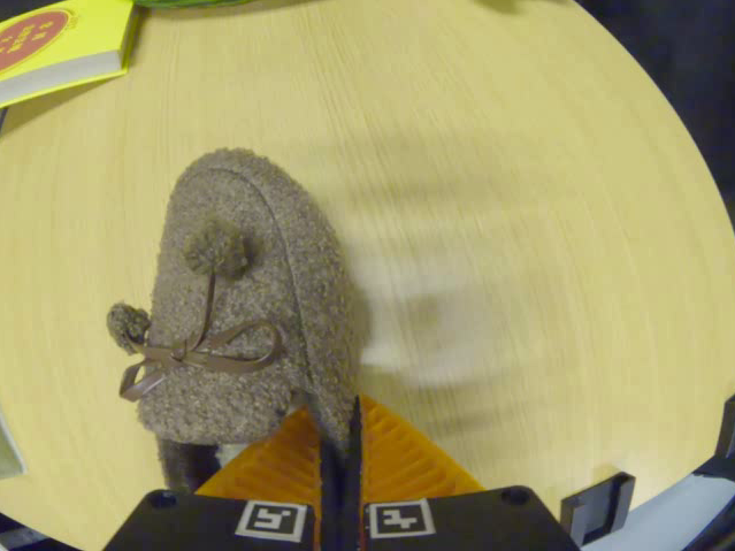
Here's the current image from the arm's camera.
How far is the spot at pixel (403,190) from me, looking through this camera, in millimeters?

around 242 millimeters

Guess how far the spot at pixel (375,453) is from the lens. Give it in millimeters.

around 105 millimeters

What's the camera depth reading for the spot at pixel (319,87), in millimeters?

around 247 millimeters

